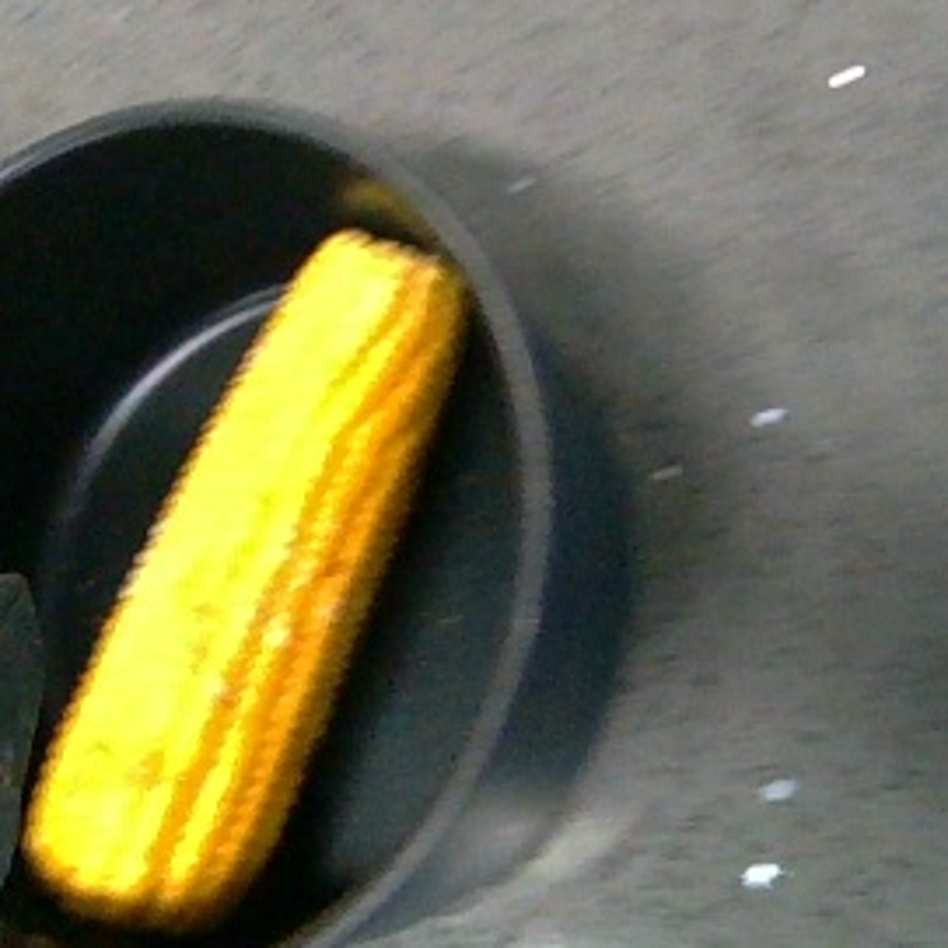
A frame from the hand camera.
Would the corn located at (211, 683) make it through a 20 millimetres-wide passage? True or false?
False.
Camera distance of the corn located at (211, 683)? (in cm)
Its depth is about 28.6 centimetres.
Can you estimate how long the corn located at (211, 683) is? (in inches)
It's about 6.0 inches long.
